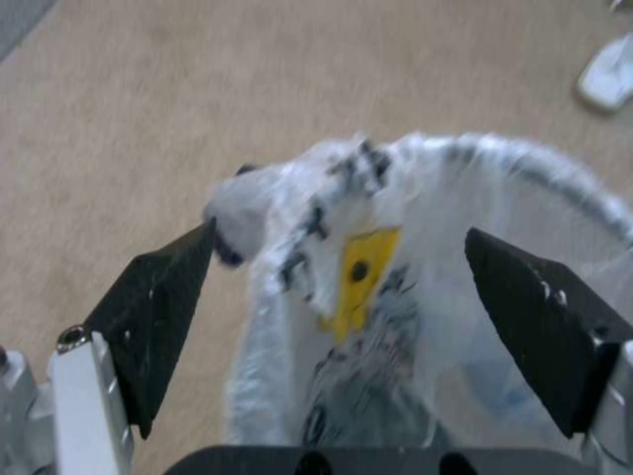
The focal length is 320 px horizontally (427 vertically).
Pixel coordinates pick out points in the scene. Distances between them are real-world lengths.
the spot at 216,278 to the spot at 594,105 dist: 781 mm
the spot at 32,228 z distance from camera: 452 mm
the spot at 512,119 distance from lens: 626 mm
